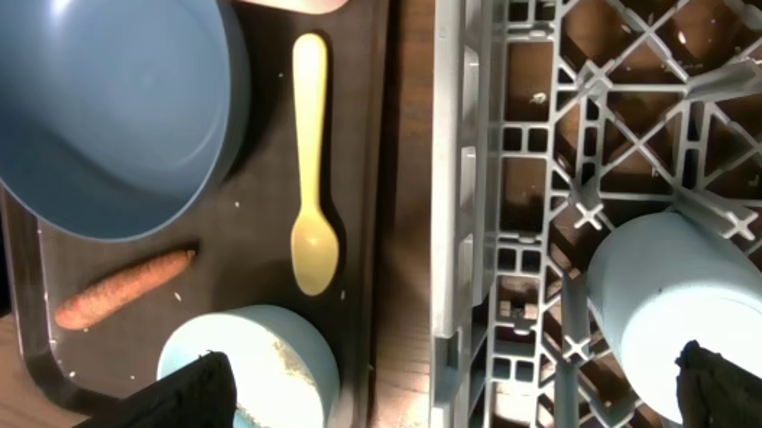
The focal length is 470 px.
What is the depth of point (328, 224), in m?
0.297
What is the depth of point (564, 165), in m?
0.255
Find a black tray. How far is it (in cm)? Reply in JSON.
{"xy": [237, 223], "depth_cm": 31.8}
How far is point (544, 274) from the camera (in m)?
0.262
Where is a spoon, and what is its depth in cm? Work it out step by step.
Position in the image: (314, 242)
Opposite edges: (315, 35), (315, 294)
Size in pixels = 294 - 35 = 259 px
Actual size ≈ 16.0 cm
Depth = focal length × actual size / size in pixels = 470 × 16.0 / 259 = 29.0 cm
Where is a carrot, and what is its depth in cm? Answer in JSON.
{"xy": [125, 287], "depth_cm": 32.5}
